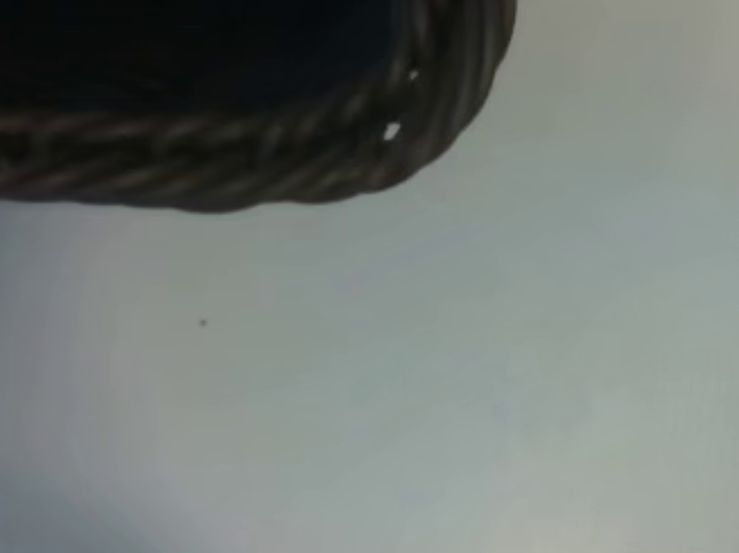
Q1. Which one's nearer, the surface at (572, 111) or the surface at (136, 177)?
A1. The surface at (136, 177)

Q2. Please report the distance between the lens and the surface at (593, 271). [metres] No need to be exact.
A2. About 0.30 meters

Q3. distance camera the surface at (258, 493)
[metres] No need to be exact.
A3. About 0.33 meters

